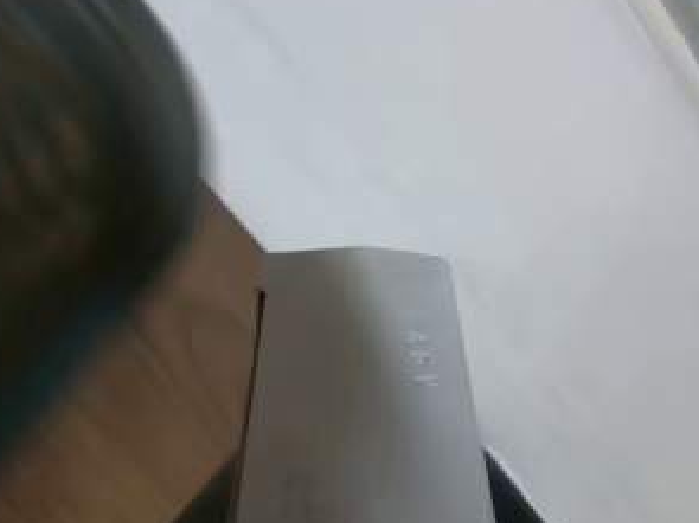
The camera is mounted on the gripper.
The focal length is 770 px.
1. Distance of point column 584, row 62 from the lens?
A: 910 mm
B: 1302 mm
C: 636 mm
D: 444 mm
D
2. the depth at point column 614, row 299?
A: 544 mm
B: 281 mm
A
3. Please tell me the depth of point column 671, row 242 as seen from the camera.
A: 500 mm
B: 328 mm
A
4. How far off is point column 636, row 438 from whoever took this picture?
A: 1181 mm
B: 624 mm
B
5. What's the spatial distance between point column 636, row 438 and point column 614, row 299?
A: 146 mm
B: 95 mm
A
6. How far from point column 259, row 105 is point column 266, row 8?
A: 36 mm
B: 17 mm
C: 78 mm
D: 166 mm
C
7. Can you tell how far point column 669, row 233 is from the camera?
A: 754 mm
B: 325 mm
C: 495 mm
D: 1150 mm
C
